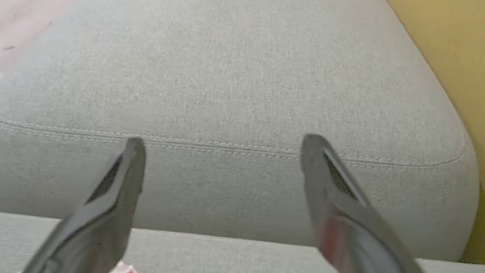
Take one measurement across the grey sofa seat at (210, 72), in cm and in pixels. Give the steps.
True size ≈ 50.7 cm
Opposite edges: (25, 53), (447, 98)
Size in pixels = √((447 − 25)² + (98 − 53)²) = 424 px
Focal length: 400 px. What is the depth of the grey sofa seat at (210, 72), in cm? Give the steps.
Distance from the camera = focal length × true size / size in pixels = 400 × 50.7 / 424 = 47.8 cm
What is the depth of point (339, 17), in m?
0.585
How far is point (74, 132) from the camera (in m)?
0.398
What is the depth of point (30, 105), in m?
0.414
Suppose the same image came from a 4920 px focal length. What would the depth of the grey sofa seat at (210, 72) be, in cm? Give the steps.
Distance from the camera = focal length × true size / size in pixels = 4920 × 50.7 / 424 = 588.3 cm
